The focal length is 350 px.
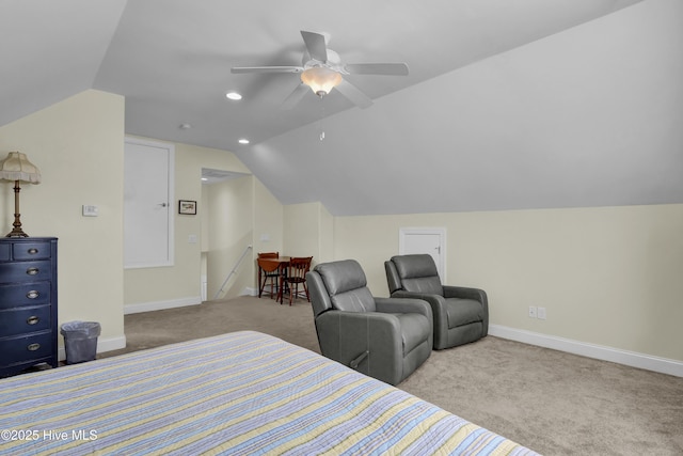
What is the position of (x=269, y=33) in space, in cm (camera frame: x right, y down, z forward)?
(-48, -130, 235)

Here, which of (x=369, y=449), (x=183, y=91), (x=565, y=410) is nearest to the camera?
(x=369, y=449)

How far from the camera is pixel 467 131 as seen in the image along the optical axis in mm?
3332

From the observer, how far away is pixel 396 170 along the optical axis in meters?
4.27

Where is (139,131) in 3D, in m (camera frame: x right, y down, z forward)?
(-2.67, -1.27, 4.65)

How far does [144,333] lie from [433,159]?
3709 mm

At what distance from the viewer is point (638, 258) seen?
2979 millimetres

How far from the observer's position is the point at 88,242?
326cm

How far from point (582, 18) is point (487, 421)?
8.24 ft

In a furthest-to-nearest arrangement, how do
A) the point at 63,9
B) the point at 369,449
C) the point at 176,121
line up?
the point at 176,121 > the point at 63,9 > the point at 369,449

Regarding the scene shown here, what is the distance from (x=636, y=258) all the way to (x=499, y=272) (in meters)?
1.18

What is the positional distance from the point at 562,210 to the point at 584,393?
5.55 ft

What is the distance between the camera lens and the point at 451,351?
328cm

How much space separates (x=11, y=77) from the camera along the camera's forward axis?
2207mm

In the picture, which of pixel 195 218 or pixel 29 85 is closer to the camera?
pixel 29 85

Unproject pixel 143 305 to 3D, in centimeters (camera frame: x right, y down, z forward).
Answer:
(-277, 109, 493)

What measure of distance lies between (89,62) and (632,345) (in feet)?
16.1

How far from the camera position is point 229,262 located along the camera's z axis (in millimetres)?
6824

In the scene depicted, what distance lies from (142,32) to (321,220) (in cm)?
381

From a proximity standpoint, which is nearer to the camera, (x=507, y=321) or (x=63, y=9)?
(x=63, y=9)

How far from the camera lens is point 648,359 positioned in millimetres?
2902

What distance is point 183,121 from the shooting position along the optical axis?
424cm

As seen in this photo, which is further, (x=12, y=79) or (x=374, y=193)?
(x=374, y=193)
